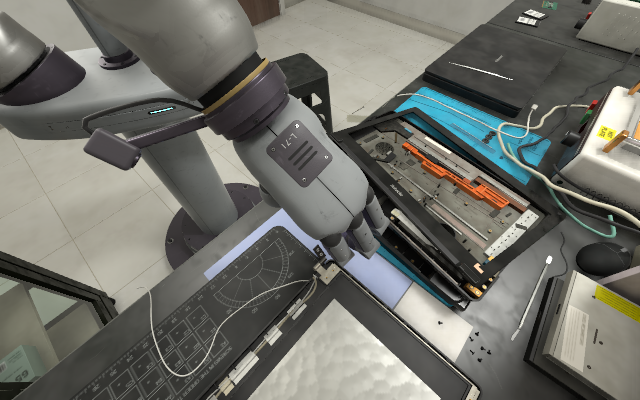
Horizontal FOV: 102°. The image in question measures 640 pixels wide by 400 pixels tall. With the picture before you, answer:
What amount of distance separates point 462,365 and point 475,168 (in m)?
0.320

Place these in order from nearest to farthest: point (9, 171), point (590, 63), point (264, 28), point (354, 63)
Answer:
point (590, 63) < point (9, 171) < point (354, 63) < point (264, 28)

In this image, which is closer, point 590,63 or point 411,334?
point 411,334

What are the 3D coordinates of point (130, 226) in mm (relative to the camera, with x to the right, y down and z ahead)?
(-936, 131, 1287)

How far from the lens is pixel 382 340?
327 millimetres

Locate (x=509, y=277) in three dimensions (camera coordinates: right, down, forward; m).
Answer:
(0.273, 0.111, 0.375)

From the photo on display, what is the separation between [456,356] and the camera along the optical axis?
320 mm

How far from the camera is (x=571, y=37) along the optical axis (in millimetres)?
776

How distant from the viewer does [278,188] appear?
190 millimetres

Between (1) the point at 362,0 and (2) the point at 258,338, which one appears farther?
(1) the point at 362,0

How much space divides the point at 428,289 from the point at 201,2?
0.384 metres

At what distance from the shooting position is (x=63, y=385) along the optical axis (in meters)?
0.309

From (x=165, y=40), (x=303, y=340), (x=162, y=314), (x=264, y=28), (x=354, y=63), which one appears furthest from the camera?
(x=264, y=28)

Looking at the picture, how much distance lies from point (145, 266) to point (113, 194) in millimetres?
516

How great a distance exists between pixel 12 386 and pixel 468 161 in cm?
92.4

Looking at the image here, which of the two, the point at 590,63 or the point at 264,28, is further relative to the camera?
the point at 264,28

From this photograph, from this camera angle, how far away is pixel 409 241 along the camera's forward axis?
1.179 ft

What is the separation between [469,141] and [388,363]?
17.34 inches

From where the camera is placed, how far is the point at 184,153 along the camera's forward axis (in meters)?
0.744

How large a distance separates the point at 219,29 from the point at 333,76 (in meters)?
2.071

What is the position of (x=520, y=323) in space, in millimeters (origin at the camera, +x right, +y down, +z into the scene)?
(259, 160, 337)

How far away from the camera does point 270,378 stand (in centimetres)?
30.5

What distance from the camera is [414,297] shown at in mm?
360
